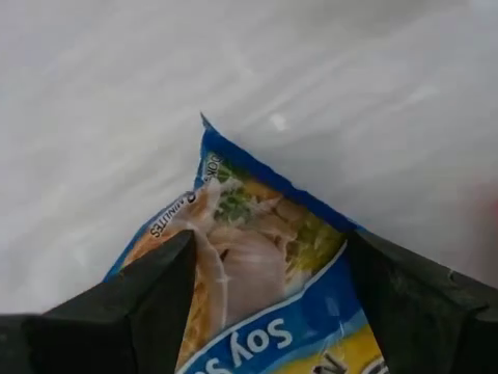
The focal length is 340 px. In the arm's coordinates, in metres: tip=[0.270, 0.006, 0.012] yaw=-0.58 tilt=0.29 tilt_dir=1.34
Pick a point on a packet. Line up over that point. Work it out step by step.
Packet: pixel (278, 322)
Where the gripper would land: (274, 248)
Gap right in the image ≈ 0.001 m
Gap up in the image ≈ -0.023 m
Image right, in the arm's axes = (cos(yaw), sin(yaw)) = (cos(-0.58), sin(-0.58)) = (0.836, -0.548)
Image up, in the arm's axes = (-sin(yaw), cos(yaw)) = (0.548, 0.836)
Move = gap right × image right + gap up × image up = 0.001 × (0.836, -0.548) + (-0.023) × (0.548, 0.836) = (-0.012, -0.020) m
Goal = tip + move = (0.270, 0.006) + (-0.012, -0.020) = (0.258, -0.014) m
Distance to move = √((-0.012)² + (-0.020)²) = 0.023 m
Lined up to begin with (within 0.02 m)? 0.023 ≥ 0.02, so no
